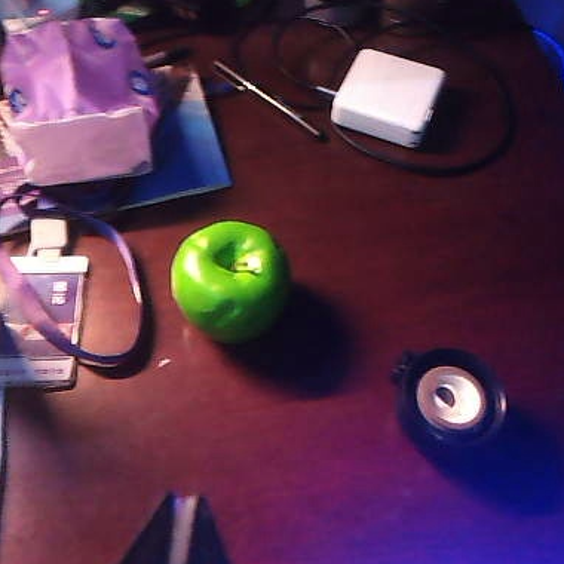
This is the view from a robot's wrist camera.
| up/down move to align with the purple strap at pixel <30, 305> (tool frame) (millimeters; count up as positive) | -203 |
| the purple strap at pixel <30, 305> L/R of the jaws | left |
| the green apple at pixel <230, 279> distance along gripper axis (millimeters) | 297 |
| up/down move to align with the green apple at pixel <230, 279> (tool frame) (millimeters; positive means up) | -152 |
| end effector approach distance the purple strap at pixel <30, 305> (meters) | 0.340 |
